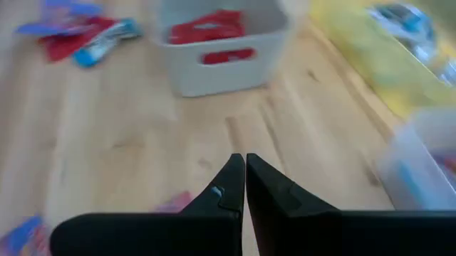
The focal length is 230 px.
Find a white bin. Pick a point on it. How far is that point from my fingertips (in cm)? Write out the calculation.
Where the fingertips would meet: pixel (248, 165), depth: about 10.9 cm
White bin: pixel (198, 79), depth: about 24.8 cm
Ahead = object depth - fingertip depth = 24.8 - 10.9 = 13.9 cm
Right of the fingertips: about -4.0 cm
Down from the fingertips: about -6.8 cm
Total distance = sqrt(ahead^2 + right^2 + down^2) = sqrt(13.9^2 + (-4.0)^2 + (-6.8)^2) = 16.0 cm
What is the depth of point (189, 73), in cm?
23.8
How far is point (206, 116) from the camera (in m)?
0.263
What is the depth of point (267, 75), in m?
0.273
